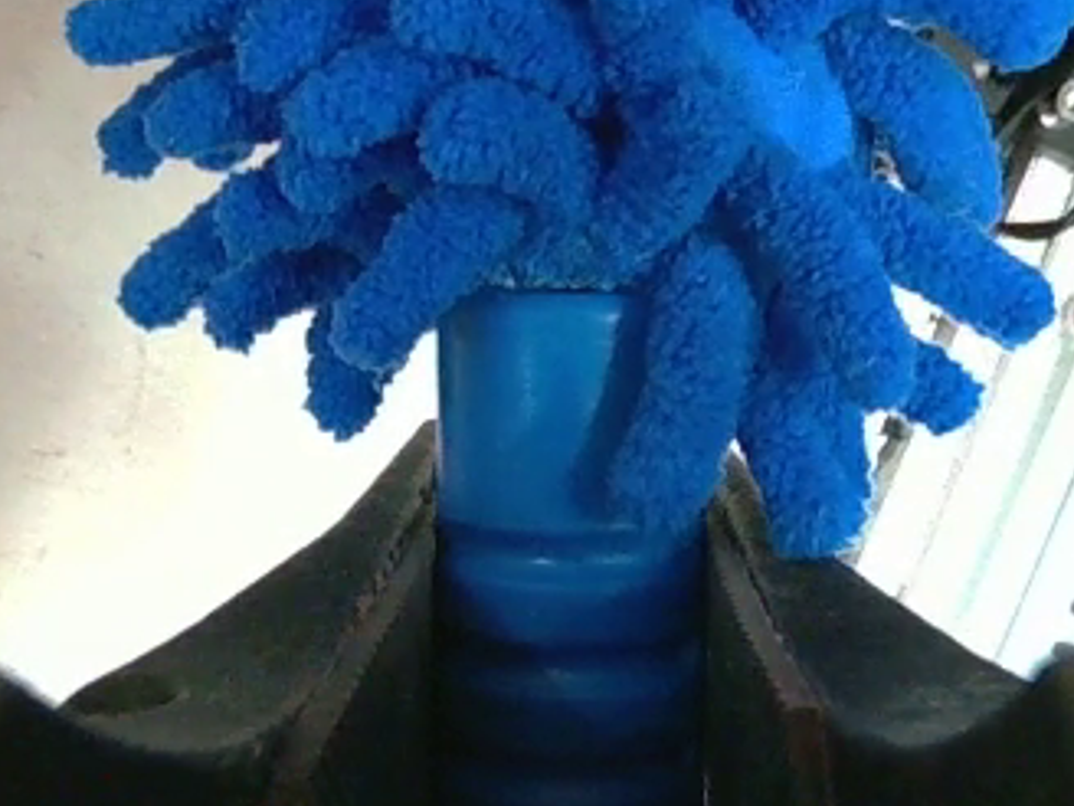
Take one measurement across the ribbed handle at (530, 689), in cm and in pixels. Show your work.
Physical size: about 2.2 cm
Edge pixels: (440, 689), (699, 691)
Size in pixels = sqrt((699 - 440)^2 + (691 - 689)^2) = 259 px
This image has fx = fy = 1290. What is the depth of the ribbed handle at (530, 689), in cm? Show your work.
Distance from the camera = focal length * physical size / size in pixels = 1290 * 2.2 / 259 = 11.0 cm
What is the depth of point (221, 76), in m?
0.11
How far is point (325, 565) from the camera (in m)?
0.10
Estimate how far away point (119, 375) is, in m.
0.27
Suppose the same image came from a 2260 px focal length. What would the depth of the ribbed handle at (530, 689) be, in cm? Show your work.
Distance from the camera = focal length * physical size / size in pixels = 2260 * 2.2 / 259 = 19.2 cm
